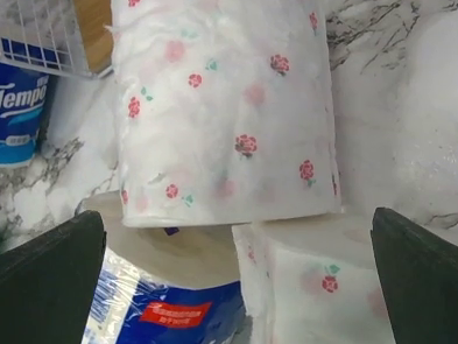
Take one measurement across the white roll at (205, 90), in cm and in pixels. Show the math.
True size ≈ 10.2 cm
Edges: (118, 97), (330, 81)
Size in pixels = √((330 − 118)² + (97 − 81)²) = 213 px
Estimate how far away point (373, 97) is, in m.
0.254
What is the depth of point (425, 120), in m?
0.238
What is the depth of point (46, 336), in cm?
10.6
